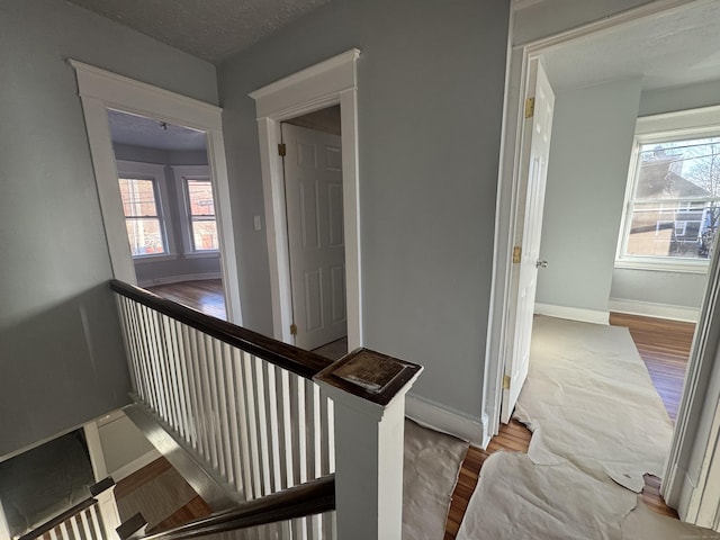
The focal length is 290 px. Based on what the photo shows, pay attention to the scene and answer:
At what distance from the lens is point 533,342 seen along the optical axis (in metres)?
2.88

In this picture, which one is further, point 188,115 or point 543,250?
point 543,250

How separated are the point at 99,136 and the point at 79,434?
262 cm

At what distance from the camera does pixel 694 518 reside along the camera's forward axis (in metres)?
1.19

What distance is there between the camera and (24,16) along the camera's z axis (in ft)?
5.35

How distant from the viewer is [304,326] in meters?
2.69

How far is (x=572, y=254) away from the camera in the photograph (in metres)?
3.43

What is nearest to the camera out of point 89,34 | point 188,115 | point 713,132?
point 89,34

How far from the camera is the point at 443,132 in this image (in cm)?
152

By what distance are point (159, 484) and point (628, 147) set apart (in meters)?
5.62

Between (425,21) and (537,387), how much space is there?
2.40m

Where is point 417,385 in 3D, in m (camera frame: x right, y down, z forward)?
(0.36, 0.72, 1.85)

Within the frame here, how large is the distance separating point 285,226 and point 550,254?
10.2 feet

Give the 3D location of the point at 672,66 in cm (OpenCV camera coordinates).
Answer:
(277, -180, 262)

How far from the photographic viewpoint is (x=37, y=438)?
6.20 feet

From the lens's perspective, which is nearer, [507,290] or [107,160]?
[507,290]

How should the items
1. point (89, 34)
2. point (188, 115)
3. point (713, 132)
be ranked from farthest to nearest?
1. point (713, 132)
2. point (188, 115)
3. point (89, 34)

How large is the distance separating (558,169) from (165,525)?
4877 millimetres

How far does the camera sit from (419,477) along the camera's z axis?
1471mm

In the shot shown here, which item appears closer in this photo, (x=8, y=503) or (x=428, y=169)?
(x=428, y=169)

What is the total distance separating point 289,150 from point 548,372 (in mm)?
2747

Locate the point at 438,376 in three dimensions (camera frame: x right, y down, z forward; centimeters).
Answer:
(46, 63, 175)

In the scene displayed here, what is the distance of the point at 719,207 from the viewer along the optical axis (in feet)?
9.97
